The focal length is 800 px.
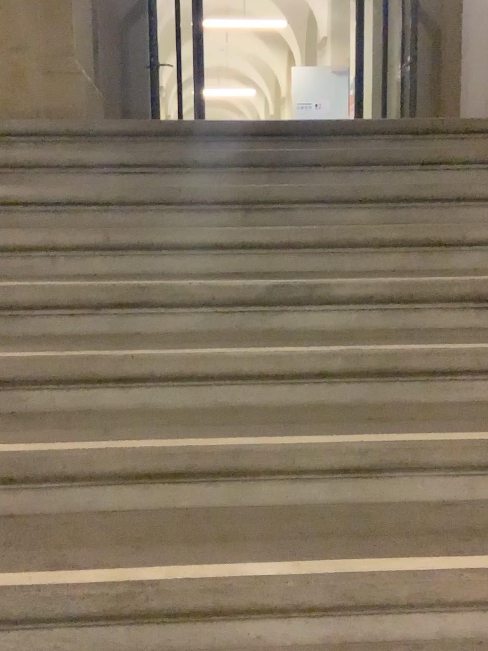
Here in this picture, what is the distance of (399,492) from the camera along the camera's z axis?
180 cm

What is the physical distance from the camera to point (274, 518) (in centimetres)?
176

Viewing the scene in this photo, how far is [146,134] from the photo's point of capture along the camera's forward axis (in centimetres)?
338

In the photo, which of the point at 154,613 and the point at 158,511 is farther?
the point at 158,511

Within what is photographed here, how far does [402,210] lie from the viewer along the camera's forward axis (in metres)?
2.90

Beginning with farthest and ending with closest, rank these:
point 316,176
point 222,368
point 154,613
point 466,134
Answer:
point 466,134, point 316,176, point 222,368, point 154,613

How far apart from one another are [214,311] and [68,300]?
44 cm

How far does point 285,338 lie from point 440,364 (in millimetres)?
428

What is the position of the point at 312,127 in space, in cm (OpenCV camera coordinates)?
(30, -85, 343)

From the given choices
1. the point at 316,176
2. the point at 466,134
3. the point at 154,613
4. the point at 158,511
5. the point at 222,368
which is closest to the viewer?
the point at 154,613

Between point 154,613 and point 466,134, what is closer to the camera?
point 154,613

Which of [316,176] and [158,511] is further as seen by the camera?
[316,176]

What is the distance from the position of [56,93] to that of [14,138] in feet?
1.75

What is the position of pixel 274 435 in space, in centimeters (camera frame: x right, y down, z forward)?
(7, 26, 193)

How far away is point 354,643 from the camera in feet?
5.01

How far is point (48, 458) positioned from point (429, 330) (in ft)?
3.67

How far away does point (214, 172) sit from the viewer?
312 cm

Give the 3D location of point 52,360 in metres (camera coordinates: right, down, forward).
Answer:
(-0.51, 0.09, 2.15)

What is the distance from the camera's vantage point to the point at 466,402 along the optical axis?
2.03 meters

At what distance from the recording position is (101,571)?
1.52 m

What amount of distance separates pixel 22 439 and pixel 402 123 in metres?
2.31

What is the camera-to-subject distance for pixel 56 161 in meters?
3.13

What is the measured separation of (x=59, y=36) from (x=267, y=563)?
9.82 feet
